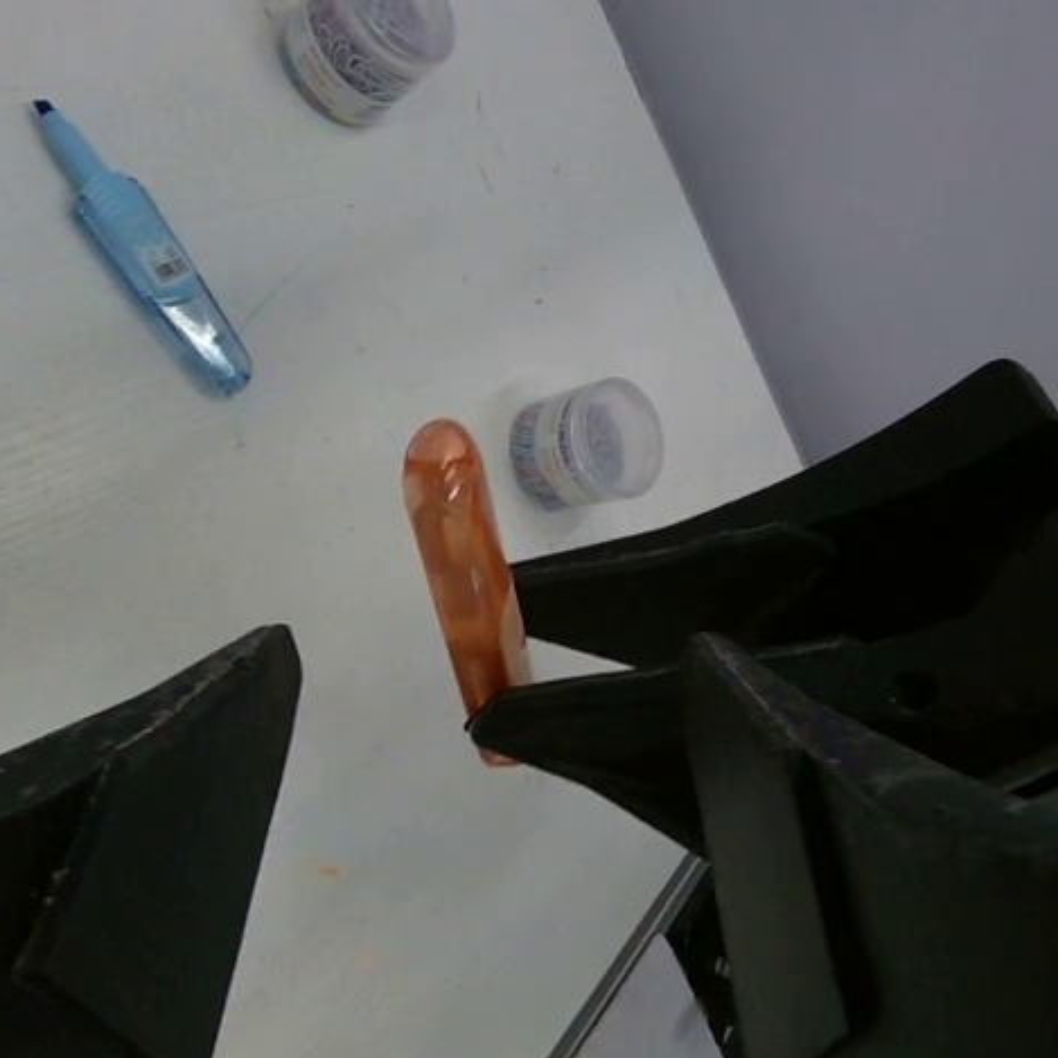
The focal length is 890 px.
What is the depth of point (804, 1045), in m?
0.085
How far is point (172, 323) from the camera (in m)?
0.322
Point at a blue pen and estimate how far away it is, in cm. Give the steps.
Pixel: (116, 208)
Endpoints: (110, 264), (168, 224)
Size in the image = √((168 - 110)² + (264 - 224)²) = 70 px
True size ≈ 2.6 cm
Depth = focal length · true size / size in the image = 890 · 2.6 / 70 = 33.1 cm
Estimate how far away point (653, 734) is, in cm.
16.6
